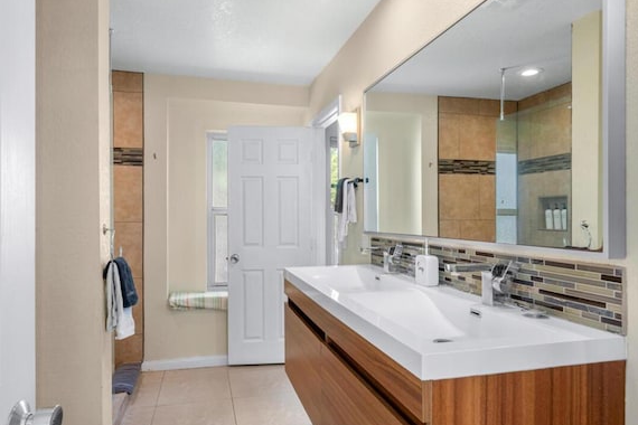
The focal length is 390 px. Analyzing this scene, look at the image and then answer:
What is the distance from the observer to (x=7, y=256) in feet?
2.04

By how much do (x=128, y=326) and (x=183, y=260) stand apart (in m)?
1.84

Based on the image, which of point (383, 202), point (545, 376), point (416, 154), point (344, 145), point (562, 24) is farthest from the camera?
point (344, 145)

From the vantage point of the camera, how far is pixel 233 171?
135 inches

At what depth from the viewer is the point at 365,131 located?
248cm

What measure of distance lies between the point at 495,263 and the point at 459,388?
2.18 ft

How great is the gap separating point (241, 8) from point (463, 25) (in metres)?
1.37

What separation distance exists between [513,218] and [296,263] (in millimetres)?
2356

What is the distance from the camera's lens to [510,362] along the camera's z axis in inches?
35.9

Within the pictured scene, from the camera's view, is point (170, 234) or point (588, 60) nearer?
point (588, 60)

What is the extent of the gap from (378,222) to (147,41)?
6.85 feet

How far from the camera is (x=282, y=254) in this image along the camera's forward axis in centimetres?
349

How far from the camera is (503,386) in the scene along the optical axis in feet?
2.97

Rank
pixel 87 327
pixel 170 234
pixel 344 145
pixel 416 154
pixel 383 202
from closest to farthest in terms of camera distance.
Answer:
1. pixel 87 327
2. pixel 416 154
3. pixel 383 202
4. pixel 344 145
5. pixel 170 234

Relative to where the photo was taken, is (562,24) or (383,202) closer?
(562,24)

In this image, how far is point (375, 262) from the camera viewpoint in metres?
2.43

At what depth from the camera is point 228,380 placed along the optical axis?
312cm

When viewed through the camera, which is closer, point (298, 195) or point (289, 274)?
point (289, 274)

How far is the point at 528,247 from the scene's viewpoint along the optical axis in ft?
4.20

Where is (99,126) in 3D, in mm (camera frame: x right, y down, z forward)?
(-909, -354, 1595)

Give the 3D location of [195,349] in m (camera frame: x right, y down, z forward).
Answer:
(-1.09, 1.21, 3.43)

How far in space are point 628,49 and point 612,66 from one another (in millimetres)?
46

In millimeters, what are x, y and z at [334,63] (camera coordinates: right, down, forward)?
(114, -1160, 3076)
